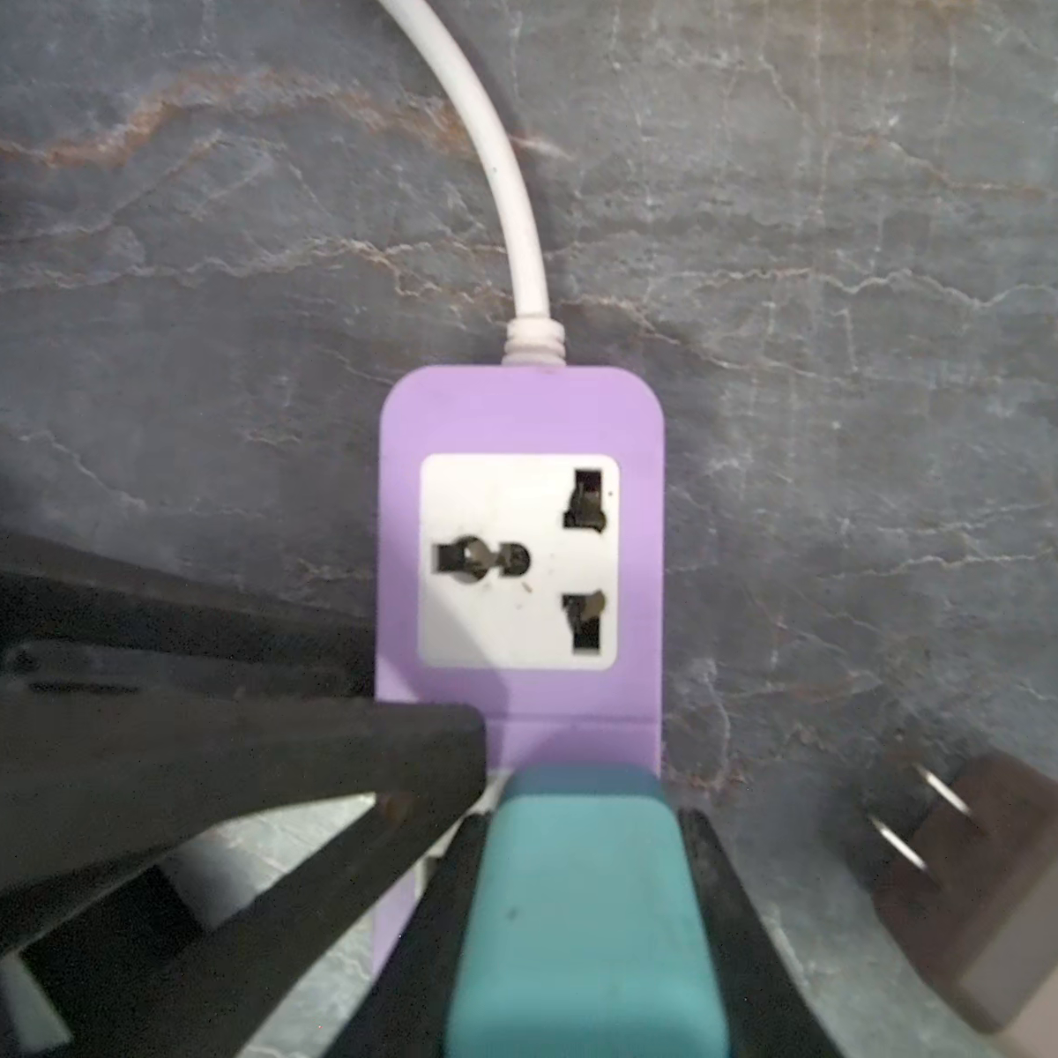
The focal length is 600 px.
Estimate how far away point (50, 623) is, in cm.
8.8
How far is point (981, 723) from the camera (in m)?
0.126
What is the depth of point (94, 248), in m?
0.139
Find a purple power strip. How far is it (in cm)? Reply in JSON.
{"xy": [561, 718], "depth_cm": 9.9}
